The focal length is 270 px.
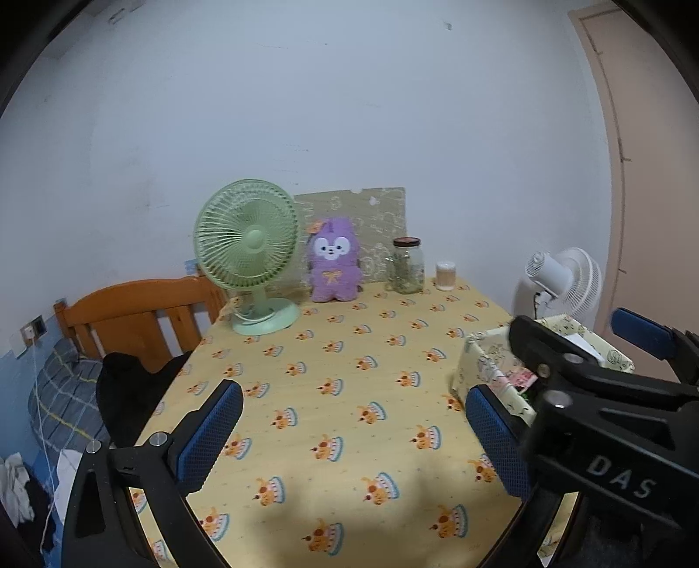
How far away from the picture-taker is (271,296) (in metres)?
0.748

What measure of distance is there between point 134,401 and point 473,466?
2.838 ft

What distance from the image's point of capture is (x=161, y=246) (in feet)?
2.218

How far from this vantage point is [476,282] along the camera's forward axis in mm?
842

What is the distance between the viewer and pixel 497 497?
190 mm

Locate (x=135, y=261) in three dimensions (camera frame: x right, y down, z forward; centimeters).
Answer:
(-72.6, -14.7, 67.5)

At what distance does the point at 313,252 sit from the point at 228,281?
0.884 feet

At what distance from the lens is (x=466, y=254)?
2.630 ft

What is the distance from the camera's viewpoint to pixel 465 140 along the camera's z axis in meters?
0.661

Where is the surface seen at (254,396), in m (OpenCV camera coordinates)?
(-0.150, 0.139, 0.378)

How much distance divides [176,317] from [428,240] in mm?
839

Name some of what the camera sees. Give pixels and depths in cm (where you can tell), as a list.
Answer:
- green desk fan (248, 249): 45.3 cm
- small cup (445, 276): 69.2 cm
- box (485, 362): 25.4 cm
- purple plush toy (333, 261): 66.7 cm
- glass jar (408, 265)
- wooden chair (130, 315): 71.2 cm

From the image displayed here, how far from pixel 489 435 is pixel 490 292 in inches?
35.51

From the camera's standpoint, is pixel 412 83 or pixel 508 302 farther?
pixel 508 302

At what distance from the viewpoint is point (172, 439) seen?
6.4cm

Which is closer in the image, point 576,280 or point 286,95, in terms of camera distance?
point 286,95

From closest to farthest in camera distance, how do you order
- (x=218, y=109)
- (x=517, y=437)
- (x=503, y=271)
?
(x=517, y=437) < (x=218, y=109) < (x=503, y=271)

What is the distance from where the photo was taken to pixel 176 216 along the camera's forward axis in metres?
0.651
